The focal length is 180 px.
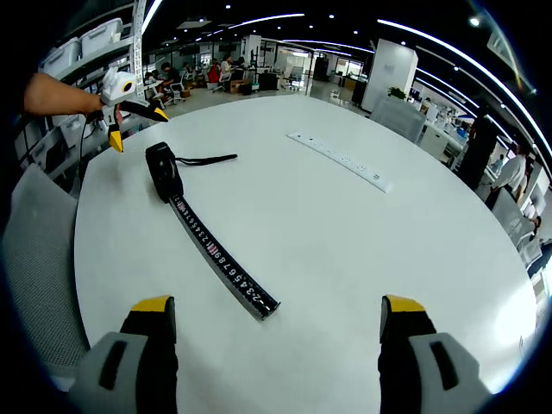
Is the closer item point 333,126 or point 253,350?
point 253,350

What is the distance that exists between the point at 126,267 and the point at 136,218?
0.092 metres

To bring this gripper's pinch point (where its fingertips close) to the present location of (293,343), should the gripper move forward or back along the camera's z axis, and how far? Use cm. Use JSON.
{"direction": "forward", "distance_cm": 2.7}

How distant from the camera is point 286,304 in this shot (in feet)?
0.599

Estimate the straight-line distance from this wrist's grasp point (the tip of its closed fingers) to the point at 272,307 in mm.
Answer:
51

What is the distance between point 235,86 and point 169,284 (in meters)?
4.514

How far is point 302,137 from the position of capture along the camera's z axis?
467mm

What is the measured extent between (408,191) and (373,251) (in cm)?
23.7

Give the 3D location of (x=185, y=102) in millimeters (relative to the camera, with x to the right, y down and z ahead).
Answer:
(-2082, -2493, 3139)

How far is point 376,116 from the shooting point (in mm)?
1180

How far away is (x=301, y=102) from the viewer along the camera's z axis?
2.604 ft

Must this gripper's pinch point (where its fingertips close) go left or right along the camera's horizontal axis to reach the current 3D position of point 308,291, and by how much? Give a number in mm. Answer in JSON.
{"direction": "right", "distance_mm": 30}

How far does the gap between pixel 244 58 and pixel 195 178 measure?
5.492 meters

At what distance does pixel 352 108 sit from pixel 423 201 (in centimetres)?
400.9

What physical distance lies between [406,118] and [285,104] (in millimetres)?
973

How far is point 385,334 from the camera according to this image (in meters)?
0.067

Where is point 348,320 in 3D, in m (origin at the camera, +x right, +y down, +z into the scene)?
(0.080, 0.123, 0.171)

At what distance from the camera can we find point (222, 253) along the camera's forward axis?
0.204 meters

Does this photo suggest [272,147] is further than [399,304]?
Yes

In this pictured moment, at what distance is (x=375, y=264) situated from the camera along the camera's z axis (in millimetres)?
224

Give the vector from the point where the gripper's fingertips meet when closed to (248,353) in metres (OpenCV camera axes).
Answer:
(-0.034, 0.079, 0.016)

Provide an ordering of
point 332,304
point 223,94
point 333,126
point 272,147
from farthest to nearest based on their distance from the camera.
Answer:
point 223,94 > point 333,126 > point 272,147 > point 332,304

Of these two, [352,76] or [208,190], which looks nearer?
[208,190]

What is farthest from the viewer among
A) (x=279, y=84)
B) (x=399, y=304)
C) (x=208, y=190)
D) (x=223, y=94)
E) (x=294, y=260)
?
(x=279, y=84)

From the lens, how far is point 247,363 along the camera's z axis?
13.3 centimetres

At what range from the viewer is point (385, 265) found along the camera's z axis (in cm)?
22.4

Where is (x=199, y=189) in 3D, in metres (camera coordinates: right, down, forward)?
(-0.137, -0.042, 0.293)
